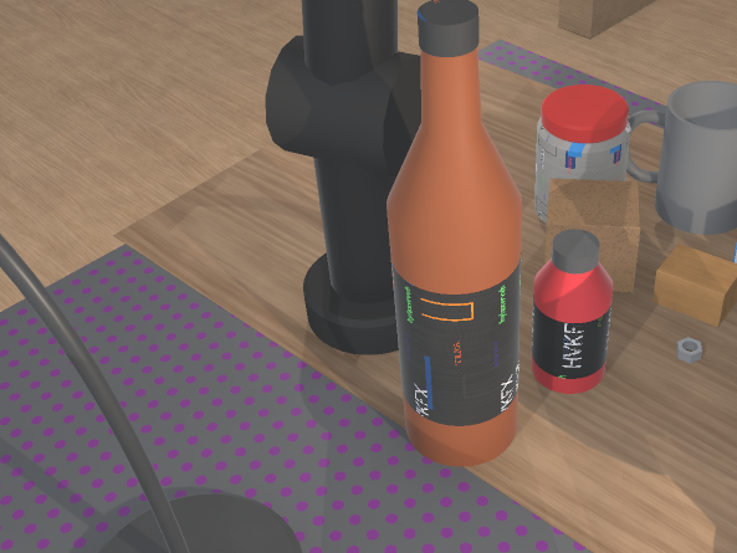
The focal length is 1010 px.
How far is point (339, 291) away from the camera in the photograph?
73.5cm

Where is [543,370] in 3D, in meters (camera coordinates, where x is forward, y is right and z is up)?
(0.692, 0.121, -0.065)

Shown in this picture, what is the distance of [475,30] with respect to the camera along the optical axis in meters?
0.486

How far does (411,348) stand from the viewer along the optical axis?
60.4cm

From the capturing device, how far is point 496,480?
0.644 metres

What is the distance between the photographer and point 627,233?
2.397 feet

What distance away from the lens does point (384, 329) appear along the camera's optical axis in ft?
2.359

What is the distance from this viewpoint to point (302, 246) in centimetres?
84.3

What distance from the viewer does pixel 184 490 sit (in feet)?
2.166

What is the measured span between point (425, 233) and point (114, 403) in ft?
0.590

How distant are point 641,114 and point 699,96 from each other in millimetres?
54

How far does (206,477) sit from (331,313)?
0.472 ft

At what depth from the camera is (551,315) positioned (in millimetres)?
654

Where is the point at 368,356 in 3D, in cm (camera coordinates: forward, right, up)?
(73.9, 0.0, -5.8)

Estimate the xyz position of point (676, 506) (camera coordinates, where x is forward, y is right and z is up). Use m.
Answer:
(0.616, 0.191, -0.142)
